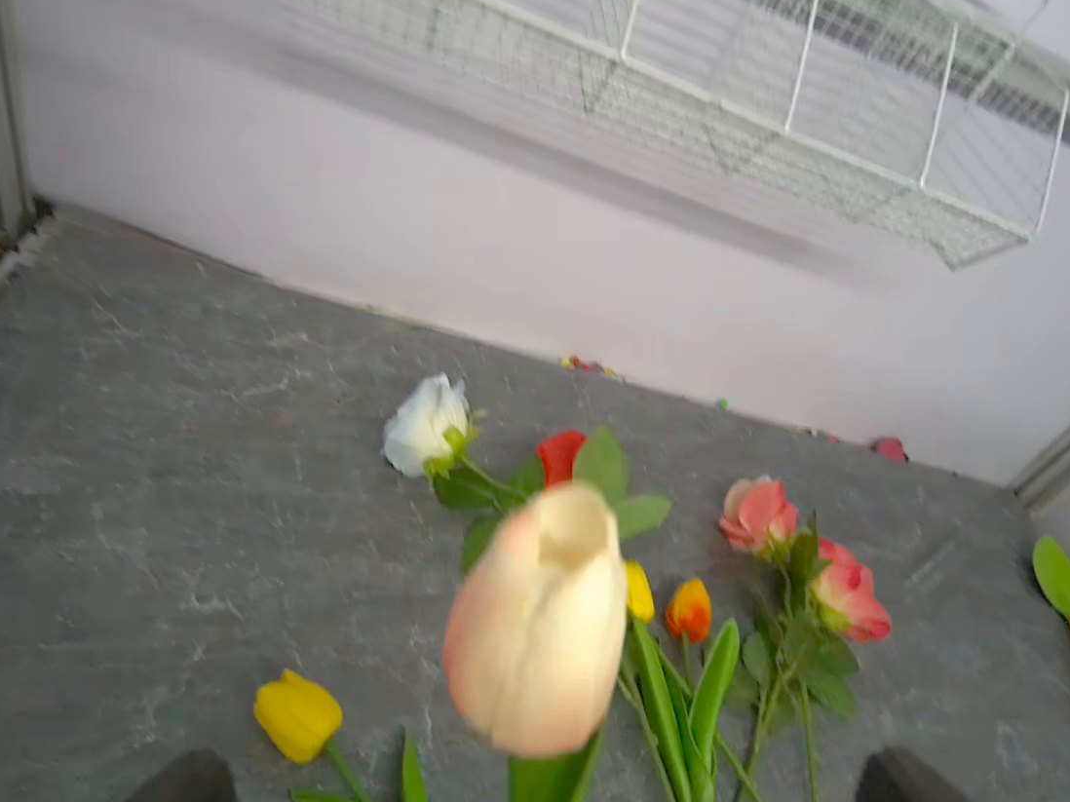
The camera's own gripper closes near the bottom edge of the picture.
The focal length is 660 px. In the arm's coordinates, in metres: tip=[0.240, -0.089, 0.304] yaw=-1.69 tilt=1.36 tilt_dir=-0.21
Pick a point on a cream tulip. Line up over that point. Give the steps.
Cream tulip: pixel (536, 621)
Where the gripper would land: below the picture
Gap right in the picture: about -0.002 m
Gap up in the picture: about 0.020 m
Picture right, in the arm's axes = (cos(yaw), sin(yaw)) = (cos(-1.69), sin(-1.69)) = (-0.119, -0.993)
Picture up, in the arm's axes = (-sin(yaw), cos(yaw)) = (0.993, -0.119)
Move = gap right * picture right + gap up * picture up = -0.002 * (-0.119, -0.993) + 0.020 * (0.993, -0.119) = (0.020, 0.000) m
Goal = tip + move = (0.240, -0.089) + (0.020, 0.000) = (0.260, -0.089) m
Length of the move = sqrt(0.020^2 + 0.000^2) = 0.02000 m
Lined up already (within 0.02 m)? 0.02000 >= 0.02, so no
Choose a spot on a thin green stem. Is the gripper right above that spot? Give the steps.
Thin green stem: pixel (334, 754)
Where the gripper would land: below the picture
Gap right in the picture: about -0.009 m
Gap up in the picture: about 0.120 m
Picture right, in the arm's axes = (cos(yaw), sin(yaw)) = (cos(-1.69), sin(-1.69)) = (-0.119, -0.993)
Picture up, in the arm's axes = (-sin(yaw), cos(yaw)) = (0.993, -0.119)
Move = gap right * picture right + gap up * picture up = -0.009 * (-0.119, -0.993) + 0.120 * (0.993, -0.119) = (0.120, -0.005) m
Goal = tip + move = (0.240, -0.089) + (0.120, -0.005) = (0.360, -0.094) m
Length of the move = sqrt(0.120^2 + (-0.005)^2) = 0.120 m
Lined up (within 0.02 m)? 0.120 >= 0.02, so no
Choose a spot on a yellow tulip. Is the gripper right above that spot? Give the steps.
Yellow tulip: pixel (295, 709)
Where the gripper would land: below the picture
Gap right in the picture: about -0.035 m
Gap up in the picture: about 0.131 m
Picture right, in the arm's axes = (cos(yaw), sin(yaw)) = (cos(-1.69), sin(-1.69)) = (-0.119, -0.993)
Picture up, in the arm's axes = (-sin(yaw), cos(yaw)) = (0.993, -0.119)
Move = gap right * picture right + gap up * picture up = -0.035 * (-0.119, -0.993) + 0.131 * (0.993, -0.119) = (0.134, 0.019) m
Goal = tip + move = (0.240, -0.089) + (0.134, 0.019) = (0.374, -0.070) m
Length of the move = sqrt(0.134^2 + 0.019^2) = 0.135 m
Lined up (within 0.02 m)? 0.135 >= 0.02, so no
